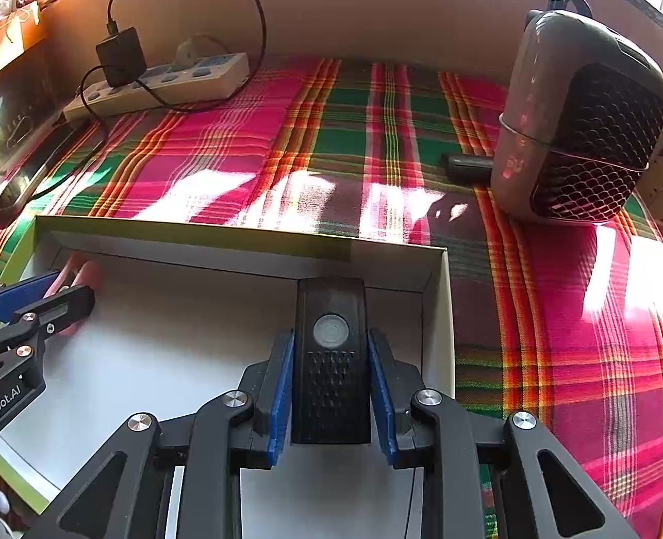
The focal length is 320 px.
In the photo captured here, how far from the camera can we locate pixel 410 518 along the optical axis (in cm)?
9.2

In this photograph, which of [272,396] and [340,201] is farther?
[340,201]

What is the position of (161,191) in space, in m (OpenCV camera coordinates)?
(-0.117, -0.053, 0.191)

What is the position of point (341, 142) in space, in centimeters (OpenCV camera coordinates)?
(0.8, -9.2, 21.9)

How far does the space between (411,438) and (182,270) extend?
0.445 feet

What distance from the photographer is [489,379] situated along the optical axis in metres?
0.126

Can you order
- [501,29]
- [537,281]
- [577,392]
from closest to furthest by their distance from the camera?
1. [577,392]
2. [537,281]
3. [501,29]

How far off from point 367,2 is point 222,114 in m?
0.211

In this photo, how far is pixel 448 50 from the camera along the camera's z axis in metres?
0.292

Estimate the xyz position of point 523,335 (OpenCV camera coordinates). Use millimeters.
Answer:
(96, 34, 136)

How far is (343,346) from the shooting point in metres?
0.113

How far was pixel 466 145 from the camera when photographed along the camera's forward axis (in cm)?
22.3

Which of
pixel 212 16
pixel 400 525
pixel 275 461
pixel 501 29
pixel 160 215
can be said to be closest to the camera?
pixel 275 461

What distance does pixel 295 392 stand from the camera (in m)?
0.103

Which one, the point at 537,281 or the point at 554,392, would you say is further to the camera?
the point at 537,281

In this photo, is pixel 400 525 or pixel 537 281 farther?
pixel 537 281

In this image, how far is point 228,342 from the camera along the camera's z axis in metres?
0.135

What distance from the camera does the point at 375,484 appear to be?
0.338ft

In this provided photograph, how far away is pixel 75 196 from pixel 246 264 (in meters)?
0.190

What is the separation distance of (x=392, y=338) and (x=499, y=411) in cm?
6.1

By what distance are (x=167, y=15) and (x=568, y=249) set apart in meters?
0.500

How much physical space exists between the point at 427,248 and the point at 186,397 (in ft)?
0.390

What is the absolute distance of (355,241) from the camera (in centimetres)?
12.2
